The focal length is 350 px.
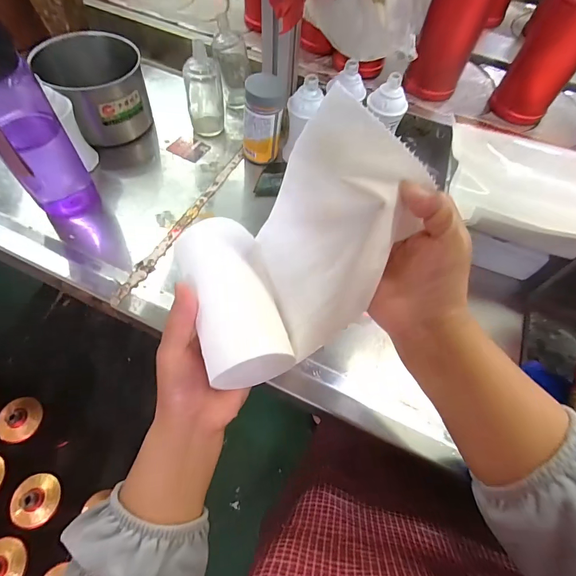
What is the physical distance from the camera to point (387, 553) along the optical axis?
0.924ft

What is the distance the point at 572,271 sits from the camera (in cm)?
37.2

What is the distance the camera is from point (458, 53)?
20.85 inches

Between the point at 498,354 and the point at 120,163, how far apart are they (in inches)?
22.43

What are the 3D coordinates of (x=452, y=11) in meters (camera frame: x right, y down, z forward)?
(0.235, -0.393, 0.499)

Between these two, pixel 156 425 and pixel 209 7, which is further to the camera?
pixel 209 7

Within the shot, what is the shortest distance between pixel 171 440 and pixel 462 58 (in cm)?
64.9

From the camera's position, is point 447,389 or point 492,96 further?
point 492,96

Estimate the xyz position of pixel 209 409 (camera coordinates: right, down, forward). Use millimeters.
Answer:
(-63, 98, 281)

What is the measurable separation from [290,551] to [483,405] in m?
0.186

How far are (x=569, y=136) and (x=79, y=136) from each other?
74.3cm

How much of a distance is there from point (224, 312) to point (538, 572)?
10.32 inches

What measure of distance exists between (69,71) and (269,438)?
2.953 ft

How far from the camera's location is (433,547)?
1.008ft

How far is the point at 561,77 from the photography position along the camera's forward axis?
51.5 centimetres

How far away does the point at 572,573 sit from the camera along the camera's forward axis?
0.664 ft

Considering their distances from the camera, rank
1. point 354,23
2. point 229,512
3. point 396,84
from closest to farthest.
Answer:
point 354,23 → point 396,84 → point 229,512

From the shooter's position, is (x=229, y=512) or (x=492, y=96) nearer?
(x=492, y=96)

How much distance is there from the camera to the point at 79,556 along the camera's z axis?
0.776ft

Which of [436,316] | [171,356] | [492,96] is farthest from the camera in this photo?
[492,96]

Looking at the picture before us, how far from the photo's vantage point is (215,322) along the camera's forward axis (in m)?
0.266

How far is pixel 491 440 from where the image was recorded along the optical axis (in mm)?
230

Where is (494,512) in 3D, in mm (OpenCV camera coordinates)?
(141, 153, 239)
